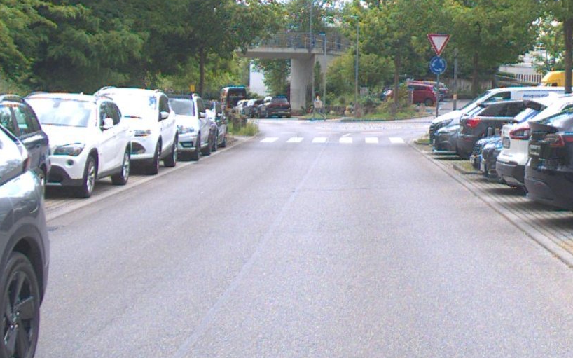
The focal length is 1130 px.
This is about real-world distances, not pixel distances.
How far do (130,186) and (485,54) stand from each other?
22341mm

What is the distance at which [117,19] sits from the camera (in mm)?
36155

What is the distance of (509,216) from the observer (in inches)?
598

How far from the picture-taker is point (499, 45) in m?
40.9

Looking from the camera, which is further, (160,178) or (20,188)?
(160,178)

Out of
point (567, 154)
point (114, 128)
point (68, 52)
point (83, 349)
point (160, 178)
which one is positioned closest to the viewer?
point (83, 349)

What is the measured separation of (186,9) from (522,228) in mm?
26154

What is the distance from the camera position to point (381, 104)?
7831cm

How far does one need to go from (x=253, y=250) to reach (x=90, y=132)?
280 inches

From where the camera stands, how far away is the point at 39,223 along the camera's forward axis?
666cm

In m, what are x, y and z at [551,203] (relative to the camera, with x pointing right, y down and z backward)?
(3.22, 0.29, -13.56)

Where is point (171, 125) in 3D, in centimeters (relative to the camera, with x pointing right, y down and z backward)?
(-250, -112, -2537)

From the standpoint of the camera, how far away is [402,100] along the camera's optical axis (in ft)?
253

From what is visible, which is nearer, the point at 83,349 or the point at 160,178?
the point at 83,349

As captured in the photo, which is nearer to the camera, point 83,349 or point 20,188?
point 20,188

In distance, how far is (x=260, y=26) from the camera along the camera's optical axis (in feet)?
128

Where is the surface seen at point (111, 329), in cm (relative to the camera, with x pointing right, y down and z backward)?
(-120, 99, -814)

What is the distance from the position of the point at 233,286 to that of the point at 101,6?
2745cm

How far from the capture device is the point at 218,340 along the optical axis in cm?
758

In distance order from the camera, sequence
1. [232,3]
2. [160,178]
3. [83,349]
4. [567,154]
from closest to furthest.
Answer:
[83,349] → [567,154] → [160,178] → [232,3]

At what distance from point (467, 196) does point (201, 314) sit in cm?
1069

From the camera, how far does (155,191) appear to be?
20.6 m

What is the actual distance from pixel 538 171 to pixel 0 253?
885 cm
